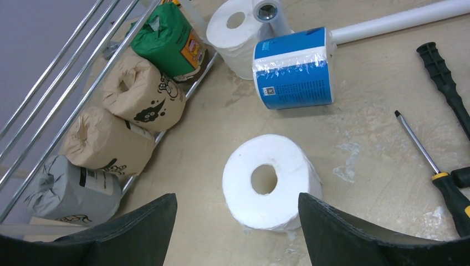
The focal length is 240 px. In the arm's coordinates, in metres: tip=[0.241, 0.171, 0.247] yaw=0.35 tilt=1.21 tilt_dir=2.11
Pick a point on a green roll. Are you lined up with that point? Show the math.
Green roll: pixel (167, 42)
Going straight down, the gripper lands at: (311, 223)
Gap right in the picture ≈ -0.171 m
Gap up in the picture ≈ 0.284 m
Picture right, in the arm's axes = (cos(yaw), sin(yaw)) = (cos(0.35), sin(0.35)) = (0.939, 0.343)
Picture up, in the arm's axes = (-sin(yaw), cos(yaw)) = (-0.343, 0.939)
Move = gap right * picture right + gap up * picture up = -0.171 * (0.939, 0.343) + 0.284 * (-0.343, 0.939) = (-0.258, 0.208) m
Goal = tip + move = (0.241, 0.171) + (-0.258, 0.208) = (-0.017, 0.379) m
Distance to move = sqrt((-0.258)^2 + 0.208^2) = 0.331 m
Lined up (within 0.02 m)? 0.331 >= 0.02, so no
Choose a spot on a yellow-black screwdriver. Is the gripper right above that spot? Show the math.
Yellow-black screwdriver: pixel (457, 202)
Going straight down, the gripper lands at: (311, 223)
Gap right in the picture ≈ 0.166 m
Gap up in the picture ≈ 0.013 m
Picture right, in the arm's axes = (cos(yaw), sin(yaw)) = (cos(0.35), sin(0.35)) = (0.939, 0.343)
Picture up, in the arm's axes = (-sin(yaw), cos(yaw)) = (-0.343, 0.939)
Move = gap right * picture right + gap up * picture up = 0.166 * (0.939, 0.343) + 0.013 * (-0.343, 0.939) = (0.151, 0.069) m
Goal = tip + move = (0.241, 0.171) + (0.151, 0.069) = (0.392, 0.240) m
Distance to move = sqrt(0.151^2 + 0.069^2) = 0.166 m
Lined up (within 0.02 m)? 0.166 >= 0.02, so no
